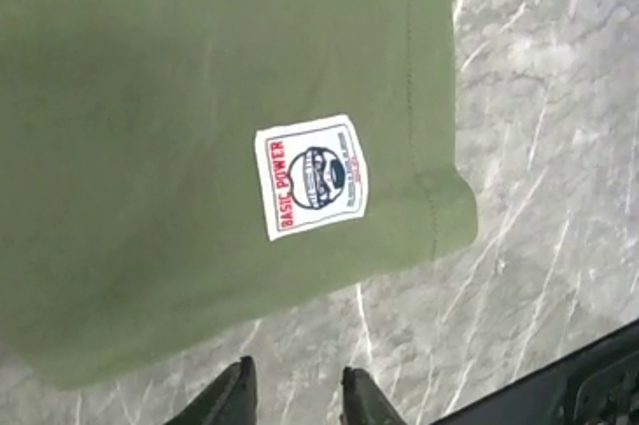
1. What's the along-axis gap between the gripper tips and the green cloth located at (30, 70)? Measure in centimetres. Tell me briefly.
I'd say 8.1 cm.
2. What distance along the pointing axis separates the jaws from the white label located at (310, 161)? Measure in centimetres. Tell me briefly.
11.5 cm forward.
3. Estimate how far the green cloth located at (30, 70) sits to the left or right of the gripper tips. Measure in centimetres. Tell me briefly.
That's 7.4 cm to the left.
